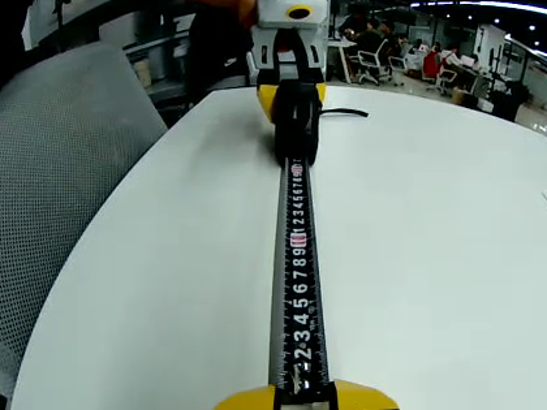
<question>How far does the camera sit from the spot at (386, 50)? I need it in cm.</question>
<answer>378.6 cm.</answer>
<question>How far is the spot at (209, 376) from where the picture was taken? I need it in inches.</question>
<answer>4.9 in.</answer>
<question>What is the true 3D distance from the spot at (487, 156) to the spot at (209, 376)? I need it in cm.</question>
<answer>47.5 cm.</answer>
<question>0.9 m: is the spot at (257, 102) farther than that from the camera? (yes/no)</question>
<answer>No.</answer>
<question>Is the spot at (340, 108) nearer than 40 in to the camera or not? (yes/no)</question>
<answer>Yes.</answer>
